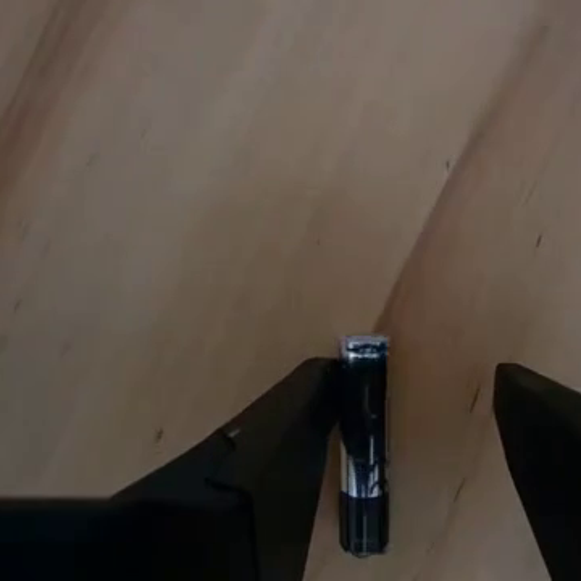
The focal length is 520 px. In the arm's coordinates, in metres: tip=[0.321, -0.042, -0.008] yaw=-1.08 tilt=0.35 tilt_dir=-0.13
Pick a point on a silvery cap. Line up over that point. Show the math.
Silvery cap: pixel (362, 439)
Spot straight below the gripper: (409, 386)
Offset right in the image ≈ -0.013 m
Offset up in the image ≈ -0.007 m
Image right, in the arm's axes = (cos(yaw), sin(yaw)) = (cos(-1.08), sin(-1.08)) = (0.471, -0.882)
Image up, in the arm's axes = (-sin(yaw), cos(yaw)) = (0.882, 0.471)
Move = offset right * image right + offset up * image up = -0.013 * (0.471, -0.882) + (-0.007) * (0.882, 0.471) = (-0.012, 0.008) m
Goal = tip + move = (0.321, -0.042) + (-0.012, 0.008) = (0.309, -0.034) m
Length of the move = sqrt((-0.012)^2 + 0.008^2) = 0.014 m
Already lined up (within 0.02 m)? 0.014 < 0.02, so yes
